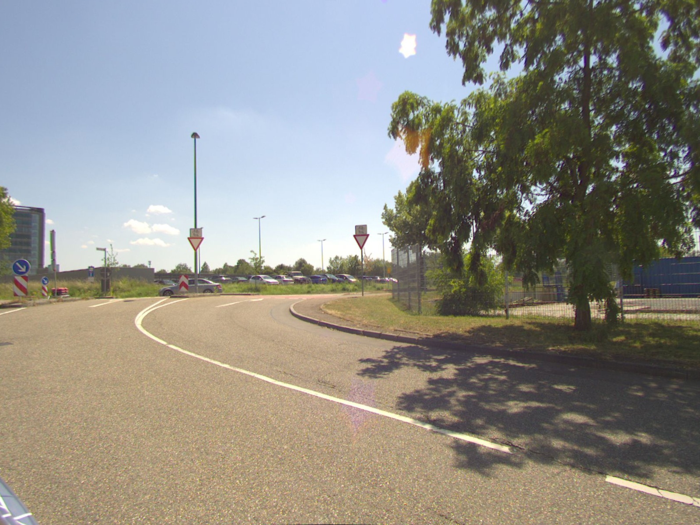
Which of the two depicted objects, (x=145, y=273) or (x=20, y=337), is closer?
(x=20, y=337)

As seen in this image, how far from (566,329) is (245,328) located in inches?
278

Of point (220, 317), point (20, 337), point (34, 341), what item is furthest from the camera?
point (220, 317)

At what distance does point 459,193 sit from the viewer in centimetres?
855

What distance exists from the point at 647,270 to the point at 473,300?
213 inches

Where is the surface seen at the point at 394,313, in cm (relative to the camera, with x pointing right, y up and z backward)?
(130, -148, -1299)

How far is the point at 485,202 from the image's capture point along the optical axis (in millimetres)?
8921

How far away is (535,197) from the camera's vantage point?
30.7 ft

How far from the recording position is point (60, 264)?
17052 millimetres

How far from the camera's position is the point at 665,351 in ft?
21.7

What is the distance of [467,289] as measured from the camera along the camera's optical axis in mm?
11961

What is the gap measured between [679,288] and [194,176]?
20.2 m

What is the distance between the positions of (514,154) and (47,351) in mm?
9046

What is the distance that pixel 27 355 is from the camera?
7.39m

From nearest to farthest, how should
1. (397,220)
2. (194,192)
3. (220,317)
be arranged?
(220,317)
(194,192)
(397,220)

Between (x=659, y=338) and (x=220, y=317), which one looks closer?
(x=659, y=338)

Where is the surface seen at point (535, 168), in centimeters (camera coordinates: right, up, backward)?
(311, 153, -744)

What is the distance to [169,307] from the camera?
52.4ft

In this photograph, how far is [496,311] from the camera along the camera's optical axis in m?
11.8

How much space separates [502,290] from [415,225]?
17.5 meters

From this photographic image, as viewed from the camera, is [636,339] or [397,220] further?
[397,220]

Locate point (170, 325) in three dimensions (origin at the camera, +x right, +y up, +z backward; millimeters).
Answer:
(-4594, -1565, -10998)

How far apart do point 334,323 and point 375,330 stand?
1524 mm
